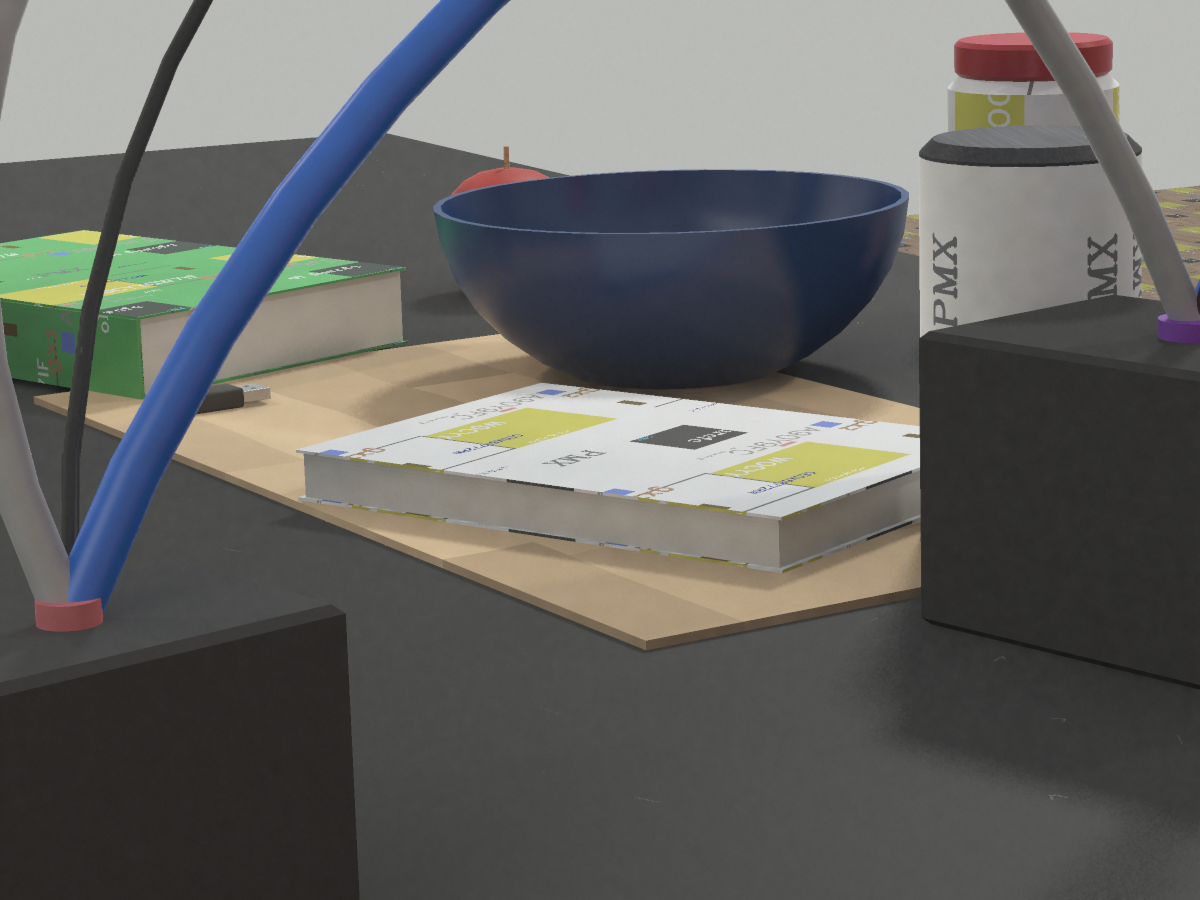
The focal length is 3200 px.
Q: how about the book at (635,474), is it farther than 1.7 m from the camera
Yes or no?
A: No.
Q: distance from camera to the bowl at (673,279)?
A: About 1.164 m.
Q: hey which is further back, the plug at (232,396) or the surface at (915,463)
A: The plug at (232,396).
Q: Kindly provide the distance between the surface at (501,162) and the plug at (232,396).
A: About 0.777 m.
